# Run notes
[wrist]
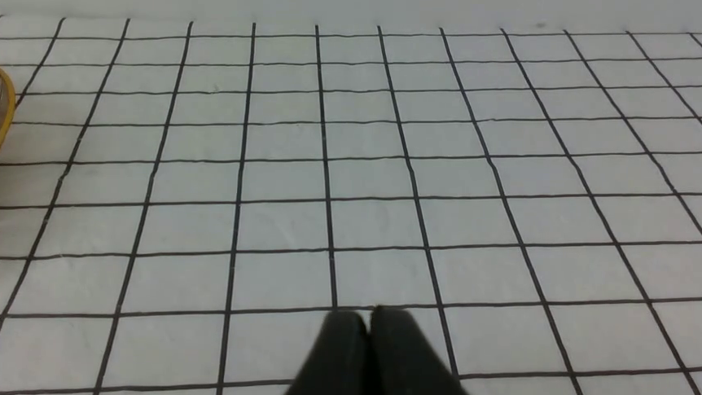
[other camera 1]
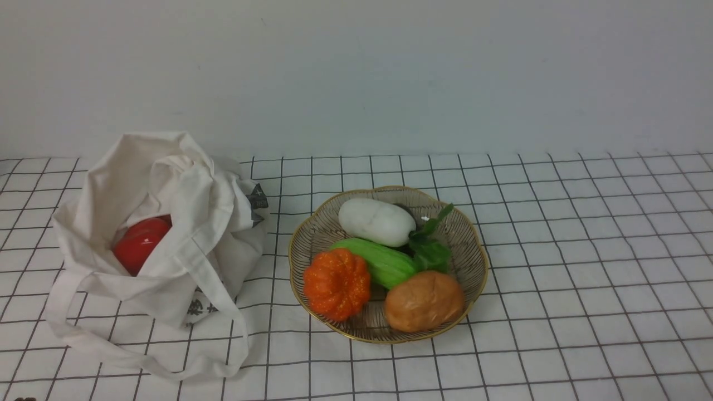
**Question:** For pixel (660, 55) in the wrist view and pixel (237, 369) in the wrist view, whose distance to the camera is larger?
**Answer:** pixel (660, 55) in the wrist view

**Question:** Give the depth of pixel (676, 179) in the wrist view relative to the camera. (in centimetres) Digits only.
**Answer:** 40.6

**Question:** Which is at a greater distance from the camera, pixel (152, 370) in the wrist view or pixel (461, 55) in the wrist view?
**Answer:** pixel (461, 55) in the wrist view

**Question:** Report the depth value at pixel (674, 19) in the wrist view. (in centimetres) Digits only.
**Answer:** 54.3

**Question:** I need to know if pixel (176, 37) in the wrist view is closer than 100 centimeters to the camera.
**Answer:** yes

